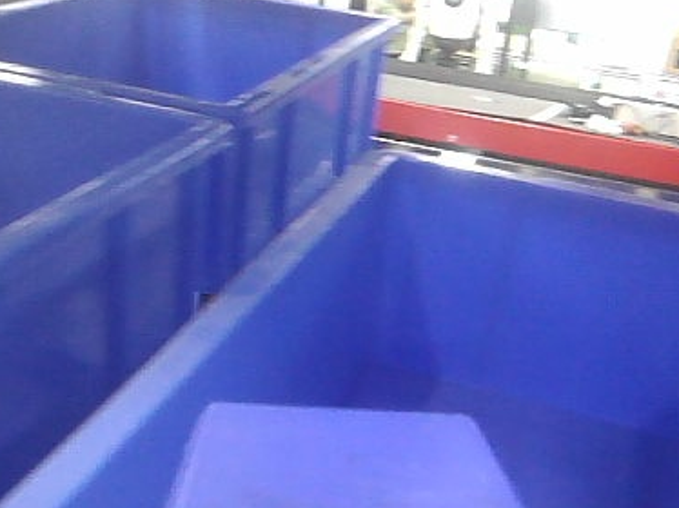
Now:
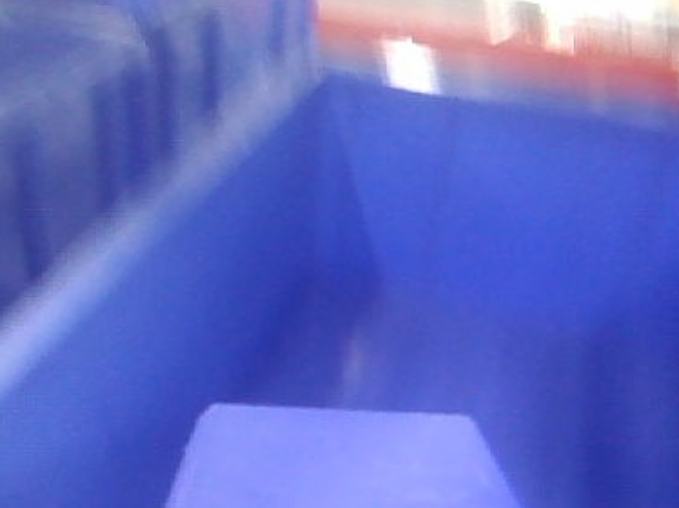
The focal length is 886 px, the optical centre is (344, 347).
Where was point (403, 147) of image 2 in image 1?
[466, 237]
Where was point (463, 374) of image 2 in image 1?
[516, 457]
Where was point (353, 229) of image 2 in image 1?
[413, 311]
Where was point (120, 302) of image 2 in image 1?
[208, 378]
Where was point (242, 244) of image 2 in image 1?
[313, 323]
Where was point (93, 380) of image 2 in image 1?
[180, 449]
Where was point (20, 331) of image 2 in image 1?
[121, 402]
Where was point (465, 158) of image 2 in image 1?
[525, 250]
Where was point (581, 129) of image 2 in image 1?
[639, 228]
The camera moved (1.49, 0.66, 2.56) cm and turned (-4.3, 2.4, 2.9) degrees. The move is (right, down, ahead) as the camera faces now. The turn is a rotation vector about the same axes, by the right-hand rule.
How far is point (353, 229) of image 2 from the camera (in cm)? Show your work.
Match in image 1: (413, 311)
Lens distortion: small
With the camera's turn undone = (413, 311) rotated by (4.3, -2.4, -2.9) degrees = (372, 242)
Shift in x = 372 − 353 = 19 px
Pixels from centre = 372 − 344 = 28 px
Depth = (focal length × move right − pixels from centre × move ahead) ÷ shift = (886 × 1.49 − 28 × 2.56) ÷ 19 = (1320.14 − 71.68) ÷ 19 = 1248.46 ÷ 19 = 65.7 cm
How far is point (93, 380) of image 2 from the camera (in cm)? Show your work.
Match in image 1: (180, 449)
Lens distortion: small
With the camera's turn undone = (180, 449) rotated by (4.3, -2.4, -2.9) degrees = (146, 392)
Shift in x = 146 − 93 = 53 px
Pixels from centre = 146 − 344 = -198 px
Depth = (focal length × move right − pixels from centre × move ahead) ÷ shift = (886 × 1.49 − (-198) × 2.56) ÷ 53 = (1320.14 − (-506.88)) ÷ 53 = 1827.02 ÷ 53 = 34.5 cm
